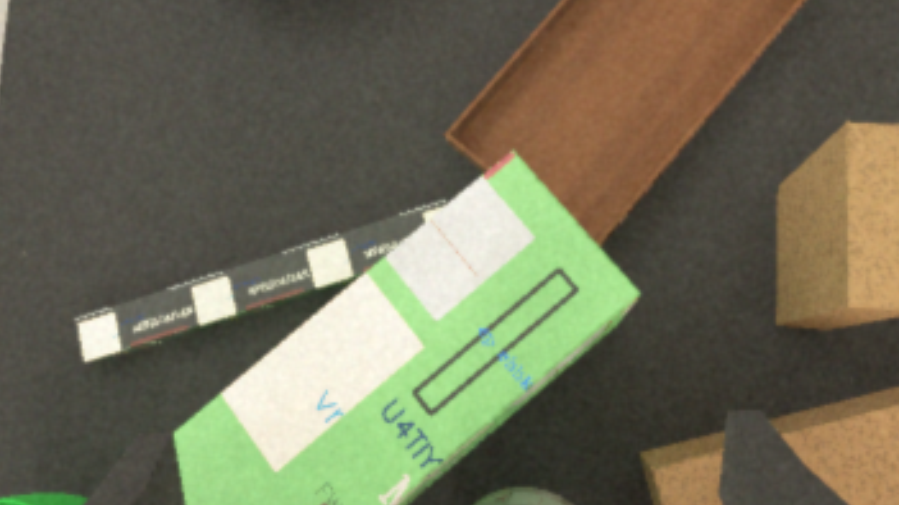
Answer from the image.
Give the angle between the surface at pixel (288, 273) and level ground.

Approx. 0°

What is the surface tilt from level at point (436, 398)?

Approx. 0°

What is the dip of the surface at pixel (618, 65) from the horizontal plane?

Approx. 0°

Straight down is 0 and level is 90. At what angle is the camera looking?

Approx. 12°

